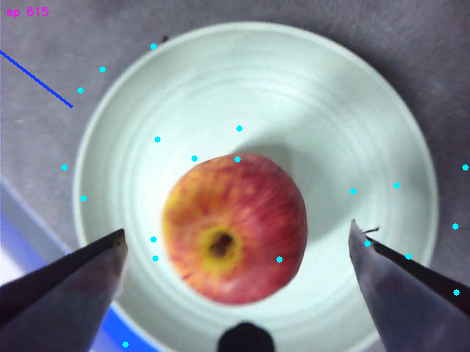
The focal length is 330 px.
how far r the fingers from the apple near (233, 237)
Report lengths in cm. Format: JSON {"value_cm": 0.4}
